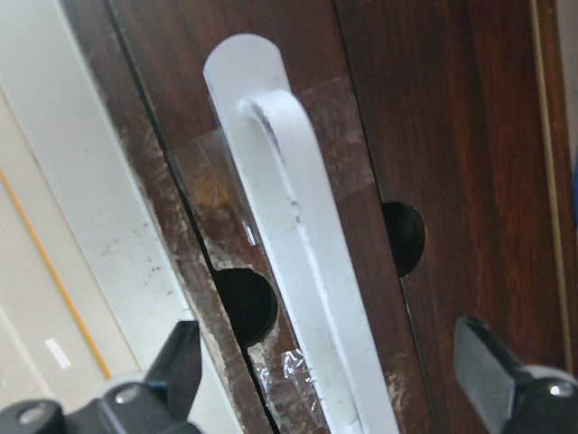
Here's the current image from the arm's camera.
* **point (338,73) camera distance:** 16.8 cm
* **distance the handle seen at (289,244) to point (521,59):** 14.2 cm
* **nearest to cam (point (521,59)|the handle seen at (289,244)):** the handle seen at (289,244)
* **point (259,146) range from camera:** 15.3 cm
* **depth reading for point (289,257):** 16.7 cm
* **camera range to point (461,290):** 21.6 cm
